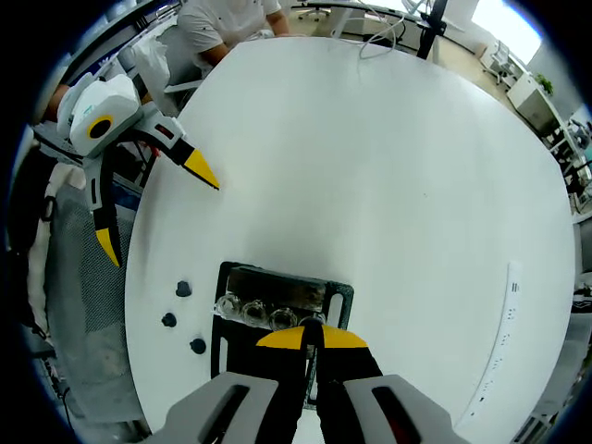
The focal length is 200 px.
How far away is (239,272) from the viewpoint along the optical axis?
15.2 centimetres

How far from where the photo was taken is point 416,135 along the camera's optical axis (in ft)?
0.707

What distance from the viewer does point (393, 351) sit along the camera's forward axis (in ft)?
0.562

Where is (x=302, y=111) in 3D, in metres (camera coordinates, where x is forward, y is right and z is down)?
(0.230, -0.003, -0.168)

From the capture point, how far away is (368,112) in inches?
8.87

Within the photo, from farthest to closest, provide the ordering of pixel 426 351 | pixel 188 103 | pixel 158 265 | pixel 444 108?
pixel 188 103, pixel 444 108, pixel 158 265, pixel 426 351

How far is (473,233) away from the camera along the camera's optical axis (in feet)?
0.615

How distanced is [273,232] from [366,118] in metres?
0.195

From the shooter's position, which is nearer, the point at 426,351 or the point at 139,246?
the point at 426,351

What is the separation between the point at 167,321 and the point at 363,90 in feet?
1.390

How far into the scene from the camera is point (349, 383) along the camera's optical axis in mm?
52

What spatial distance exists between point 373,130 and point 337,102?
0.070m

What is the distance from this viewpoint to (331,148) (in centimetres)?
21.6

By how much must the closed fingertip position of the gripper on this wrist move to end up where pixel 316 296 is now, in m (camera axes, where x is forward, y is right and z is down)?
(0.018, 0.005, -0.015)

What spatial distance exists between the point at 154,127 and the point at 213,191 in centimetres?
11.0

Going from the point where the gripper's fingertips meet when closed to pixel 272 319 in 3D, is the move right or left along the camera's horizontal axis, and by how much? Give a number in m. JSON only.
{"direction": "left", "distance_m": 0.028}

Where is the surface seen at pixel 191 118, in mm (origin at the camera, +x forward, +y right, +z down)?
(244, -191, -194)

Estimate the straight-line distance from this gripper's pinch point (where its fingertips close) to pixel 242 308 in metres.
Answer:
0.054

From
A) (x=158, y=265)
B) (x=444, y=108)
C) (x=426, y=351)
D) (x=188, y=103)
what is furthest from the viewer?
(x=188, y=103)

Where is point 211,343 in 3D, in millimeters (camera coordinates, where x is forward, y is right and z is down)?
(178, -106, 123)

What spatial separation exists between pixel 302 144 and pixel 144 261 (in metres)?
0.266

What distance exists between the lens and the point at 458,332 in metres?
0.167

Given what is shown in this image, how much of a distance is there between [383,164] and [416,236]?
92 mm

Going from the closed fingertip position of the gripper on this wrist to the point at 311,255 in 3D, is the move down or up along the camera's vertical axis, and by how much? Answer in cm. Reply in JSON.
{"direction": "up", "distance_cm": 4.1}

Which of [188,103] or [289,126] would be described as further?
[188,103]

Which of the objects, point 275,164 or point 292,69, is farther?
point 292,69

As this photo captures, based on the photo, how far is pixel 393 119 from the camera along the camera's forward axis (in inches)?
8.72
